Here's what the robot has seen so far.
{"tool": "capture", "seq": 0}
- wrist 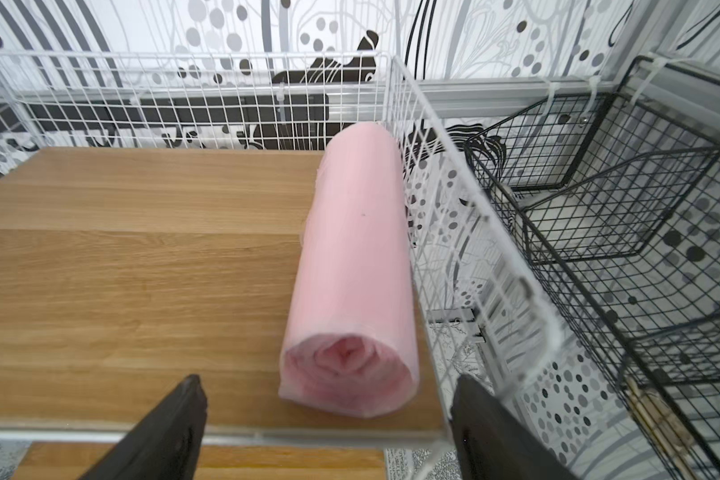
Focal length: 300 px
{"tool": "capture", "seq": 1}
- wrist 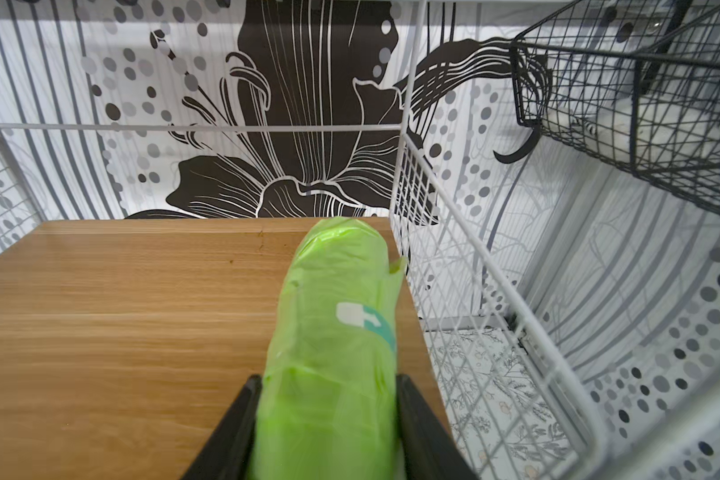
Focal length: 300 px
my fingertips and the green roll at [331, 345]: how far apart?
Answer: 15 millimetres.
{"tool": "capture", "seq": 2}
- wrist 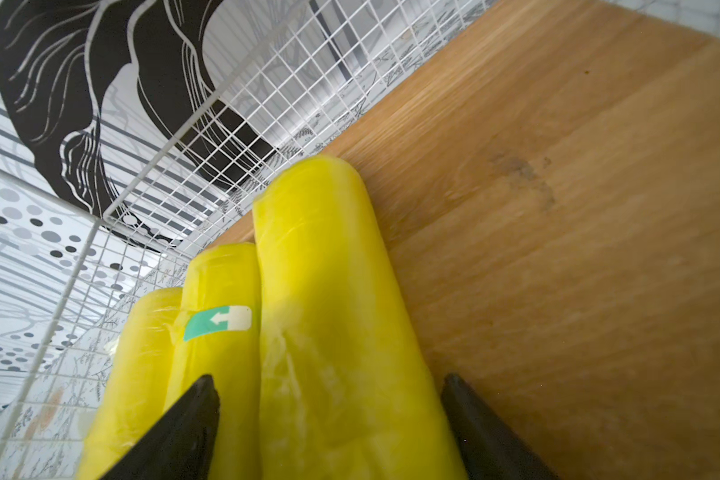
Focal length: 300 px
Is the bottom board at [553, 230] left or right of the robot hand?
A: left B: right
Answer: B
